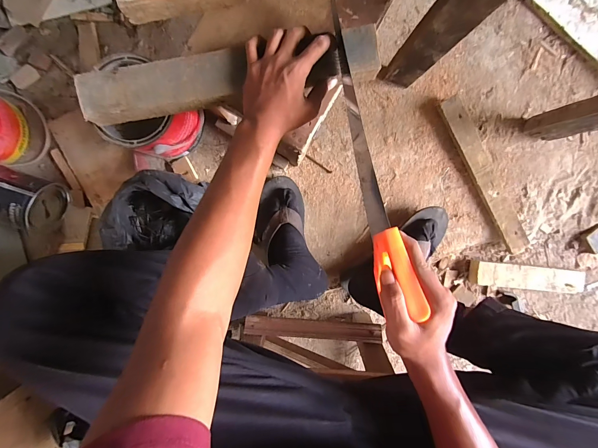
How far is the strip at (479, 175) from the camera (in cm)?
65.6
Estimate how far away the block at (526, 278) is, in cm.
70.6
